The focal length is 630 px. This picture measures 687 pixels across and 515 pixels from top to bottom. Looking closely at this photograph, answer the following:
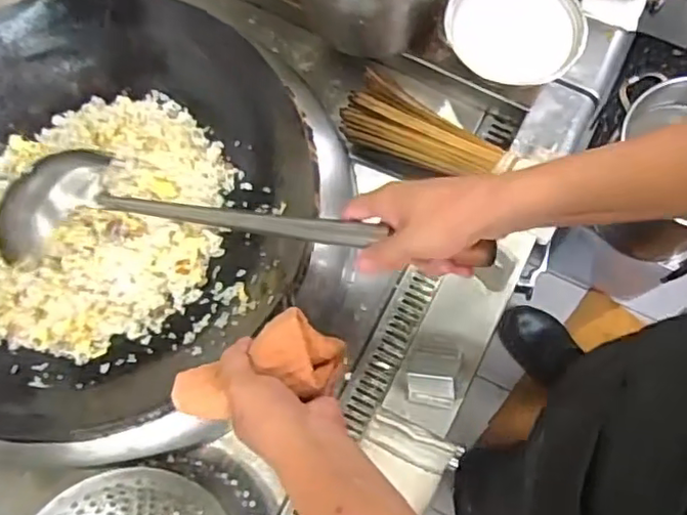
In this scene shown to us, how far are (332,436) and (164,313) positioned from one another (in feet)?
0.92

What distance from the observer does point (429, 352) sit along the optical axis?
0.71 m

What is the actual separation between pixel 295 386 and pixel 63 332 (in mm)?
284

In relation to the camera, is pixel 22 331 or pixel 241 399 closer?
pixel 241 399

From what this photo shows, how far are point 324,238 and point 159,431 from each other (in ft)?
1.02

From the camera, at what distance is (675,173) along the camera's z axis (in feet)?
1.34

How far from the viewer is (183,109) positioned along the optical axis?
2.411ft

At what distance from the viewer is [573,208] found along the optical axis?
1.451ft

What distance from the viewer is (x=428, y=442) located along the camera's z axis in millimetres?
694

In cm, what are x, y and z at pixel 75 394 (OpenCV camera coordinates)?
(-23.7, 12.2, 63.9)

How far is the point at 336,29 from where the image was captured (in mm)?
768

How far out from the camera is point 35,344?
68.7 cm

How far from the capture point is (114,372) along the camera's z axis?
658 mm

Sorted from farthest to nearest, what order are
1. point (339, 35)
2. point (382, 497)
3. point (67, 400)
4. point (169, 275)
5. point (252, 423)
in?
point (339, 35)
point (169, 275)
point (67, 400)
point (252, 423)
point (382, 497)

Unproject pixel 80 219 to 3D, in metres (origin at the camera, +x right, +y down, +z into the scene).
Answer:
(-0.260, -0.042, 0.700)

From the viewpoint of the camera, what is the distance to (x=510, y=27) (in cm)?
71.5

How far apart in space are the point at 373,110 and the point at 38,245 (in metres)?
0.38

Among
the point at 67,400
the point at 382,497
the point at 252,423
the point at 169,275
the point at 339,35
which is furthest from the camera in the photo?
the point at 339,35

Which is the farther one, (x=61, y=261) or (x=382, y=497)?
(x=61, y=261)

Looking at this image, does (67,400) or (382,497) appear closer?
(382,497)

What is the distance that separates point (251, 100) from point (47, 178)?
210 mm

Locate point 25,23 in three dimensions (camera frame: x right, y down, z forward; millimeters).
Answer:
(-325, -249, 711)

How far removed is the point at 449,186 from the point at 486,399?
3.470 feet
